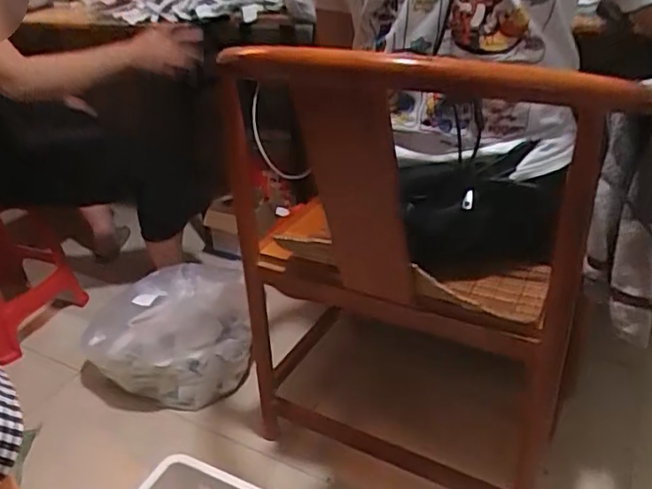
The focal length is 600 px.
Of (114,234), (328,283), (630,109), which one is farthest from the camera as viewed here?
(114,234)

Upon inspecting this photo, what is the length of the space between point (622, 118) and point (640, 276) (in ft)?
0.821

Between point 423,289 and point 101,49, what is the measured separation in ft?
3.286

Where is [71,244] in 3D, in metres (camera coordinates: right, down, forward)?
(-0.820, -0.001, 1.871)

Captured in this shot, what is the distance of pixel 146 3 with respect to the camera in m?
1.337

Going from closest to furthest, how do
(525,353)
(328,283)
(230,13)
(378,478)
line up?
(525,353), (328,283), (378,478), (230,13)

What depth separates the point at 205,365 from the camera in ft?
4.221

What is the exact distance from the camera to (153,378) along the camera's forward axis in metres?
1.287

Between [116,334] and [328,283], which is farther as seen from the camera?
[116,334]

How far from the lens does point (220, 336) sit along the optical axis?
131.8cm

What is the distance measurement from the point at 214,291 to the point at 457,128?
0.668 m

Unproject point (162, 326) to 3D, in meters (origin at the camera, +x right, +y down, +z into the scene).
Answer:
(-0.352, 0.176, 1.264)

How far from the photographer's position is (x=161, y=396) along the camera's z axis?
131.3 centimetres

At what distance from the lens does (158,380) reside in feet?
4.204

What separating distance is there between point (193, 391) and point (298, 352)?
0.269 meters

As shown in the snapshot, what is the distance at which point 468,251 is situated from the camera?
0.948 m

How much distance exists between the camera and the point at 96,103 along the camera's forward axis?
160.6cm

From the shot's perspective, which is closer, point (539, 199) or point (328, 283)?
point (539, 199)

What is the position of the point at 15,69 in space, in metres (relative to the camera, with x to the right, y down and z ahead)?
(-0.587, -0.332, 1.093)

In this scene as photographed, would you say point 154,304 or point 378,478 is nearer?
point 378,478

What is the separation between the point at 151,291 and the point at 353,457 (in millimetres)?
588

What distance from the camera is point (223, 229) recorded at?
190.0cm

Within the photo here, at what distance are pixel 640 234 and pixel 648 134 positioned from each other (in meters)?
0.141
